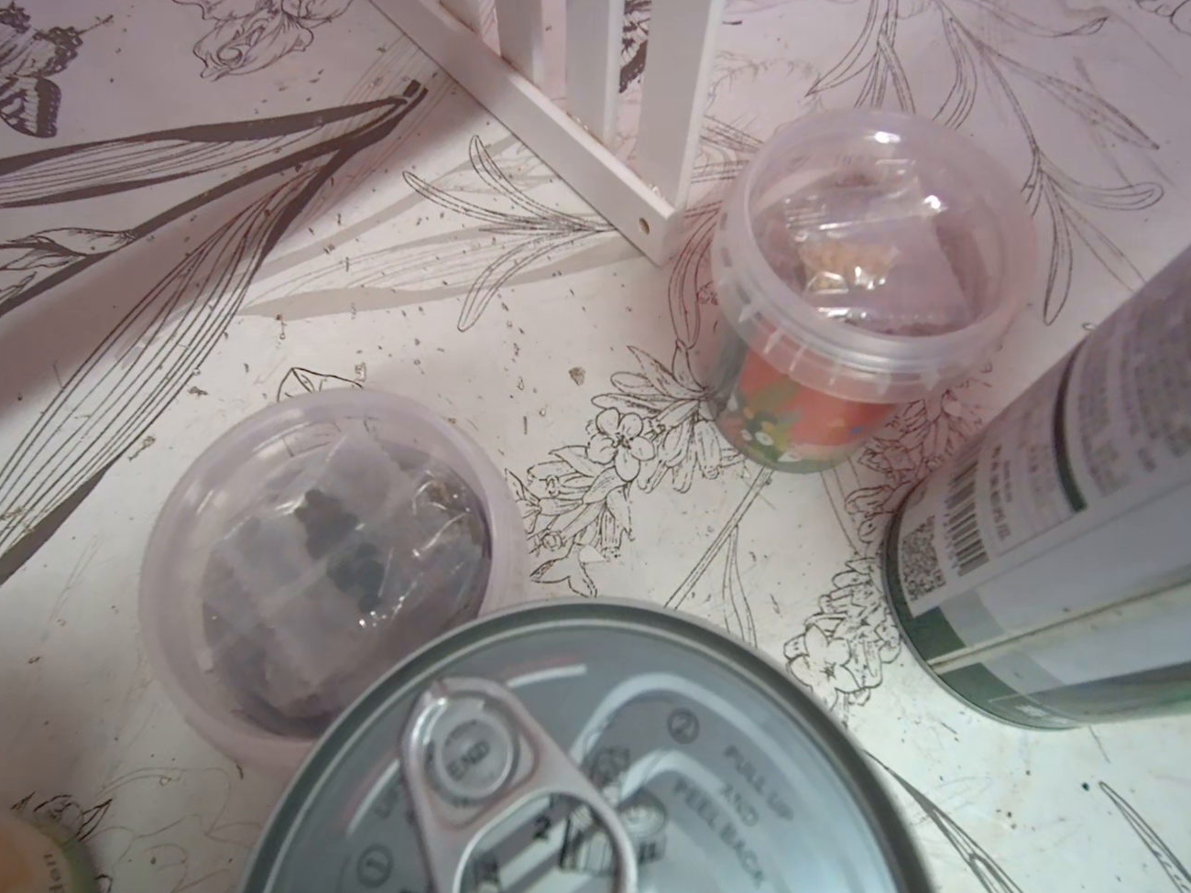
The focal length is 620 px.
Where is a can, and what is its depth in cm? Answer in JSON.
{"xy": [591, 774], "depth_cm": 6.9}
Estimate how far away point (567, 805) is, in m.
0.068
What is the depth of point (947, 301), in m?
0.136
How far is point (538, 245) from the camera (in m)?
0.218
